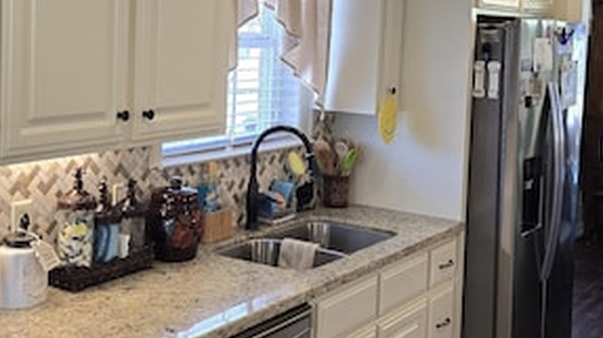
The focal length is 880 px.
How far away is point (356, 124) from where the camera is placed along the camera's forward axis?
153 inches

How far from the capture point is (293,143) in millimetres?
3714

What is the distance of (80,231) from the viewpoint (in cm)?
250

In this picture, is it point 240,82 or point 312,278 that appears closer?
point 312,278

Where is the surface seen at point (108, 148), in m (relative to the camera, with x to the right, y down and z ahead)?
(-0.51, -0.06, 2.31)

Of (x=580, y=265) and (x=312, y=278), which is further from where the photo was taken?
(x=580, y=265)

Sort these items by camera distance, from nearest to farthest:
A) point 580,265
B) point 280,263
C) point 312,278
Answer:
point 312,278, point 280,263, point 580,265

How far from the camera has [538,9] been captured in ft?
13.8

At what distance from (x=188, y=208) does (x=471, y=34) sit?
1.44 m

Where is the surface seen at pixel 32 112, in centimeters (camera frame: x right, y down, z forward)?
(-64, -13, 206)

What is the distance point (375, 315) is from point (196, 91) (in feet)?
3.43

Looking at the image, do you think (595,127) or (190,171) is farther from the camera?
(595,127)

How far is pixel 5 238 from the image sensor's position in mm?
2349

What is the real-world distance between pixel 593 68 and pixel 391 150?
402cm

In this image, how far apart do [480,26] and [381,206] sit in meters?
0.88

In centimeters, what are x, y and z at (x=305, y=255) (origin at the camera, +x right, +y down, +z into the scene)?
(1, 31, 325)

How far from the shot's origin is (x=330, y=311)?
2802mm

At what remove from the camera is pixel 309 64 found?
11.6 ft

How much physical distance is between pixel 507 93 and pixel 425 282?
0.82m

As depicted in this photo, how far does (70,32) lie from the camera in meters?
2.12

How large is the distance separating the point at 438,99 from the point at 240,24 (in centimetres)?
98

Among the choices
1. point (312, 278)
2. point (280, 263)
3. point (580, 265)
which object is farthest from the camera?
point (580, 265)

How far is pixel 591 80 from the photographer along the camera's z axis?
7.24 meters
